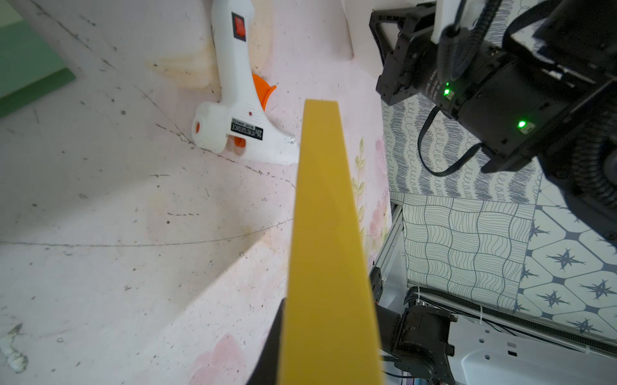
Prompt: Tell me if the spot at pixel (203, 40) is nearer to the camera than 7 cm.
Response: no

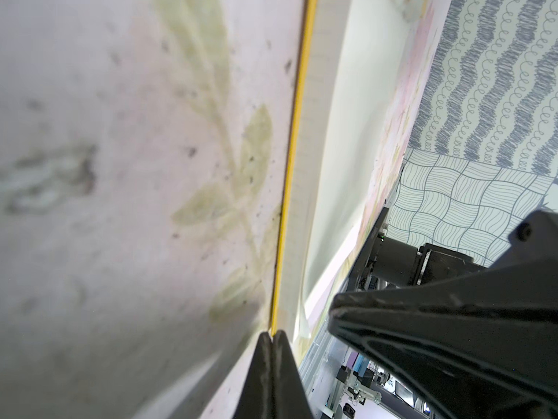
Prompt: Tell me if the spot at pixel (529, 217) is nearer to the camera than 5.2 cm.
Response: no

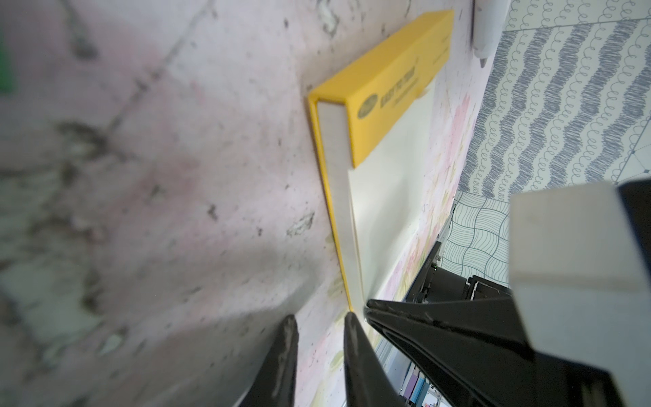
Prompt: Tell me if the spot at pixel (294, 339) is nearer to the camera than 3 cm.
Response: no

